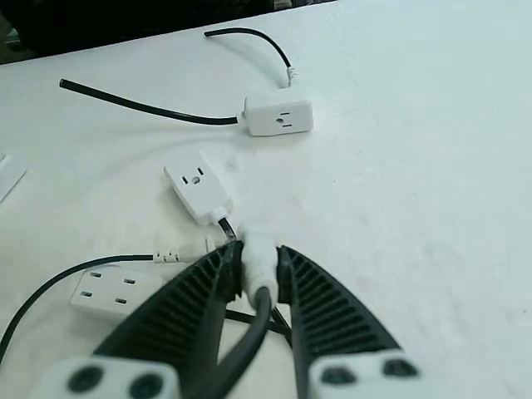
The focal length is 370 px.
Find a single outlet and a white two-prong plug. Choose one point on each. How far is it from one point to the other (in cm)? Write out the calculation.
Single outlet: at (196, 186), depth ≈ 25.0 cm
White two-prong plug: at (256, 261), depth ≈ 12.7 cm
Gap in the image plane ≈ 5.4 cm
Depth gap = 25.0 − 12.7 = 12.3 cm
Total distance = √(gap in the image plane² + depth gap²) = √(5.4² + 12.3²) = 13.4 cm
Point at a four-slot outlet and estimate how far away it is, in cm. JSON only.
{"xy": [108, 290], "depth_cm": 21.8}
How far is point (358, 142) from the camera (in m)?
0.283
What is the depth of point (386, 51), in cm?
33.8
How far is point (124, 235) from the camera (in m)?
0.259
